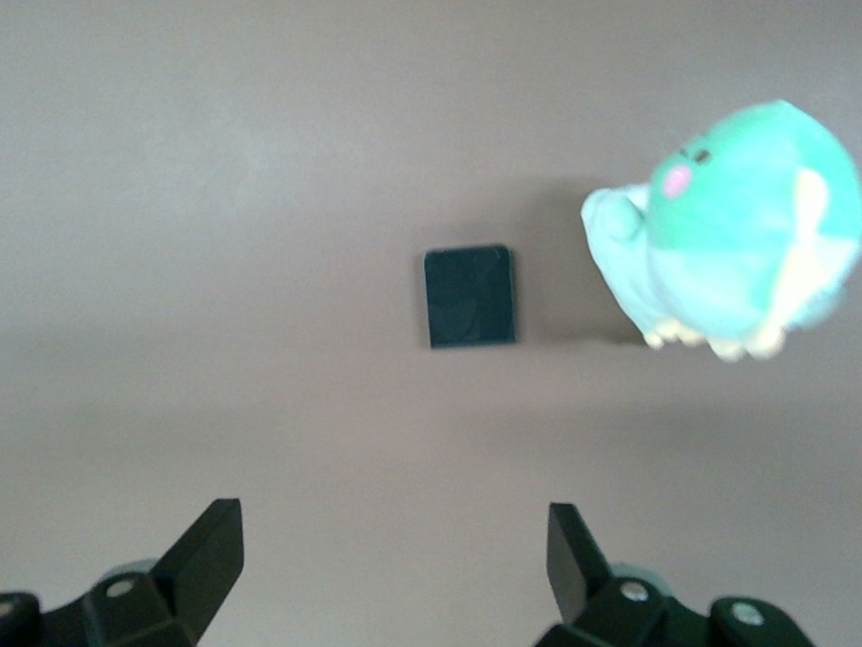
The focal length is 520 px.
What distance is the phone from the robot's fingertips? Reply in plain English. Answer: roughly 281 millimeters
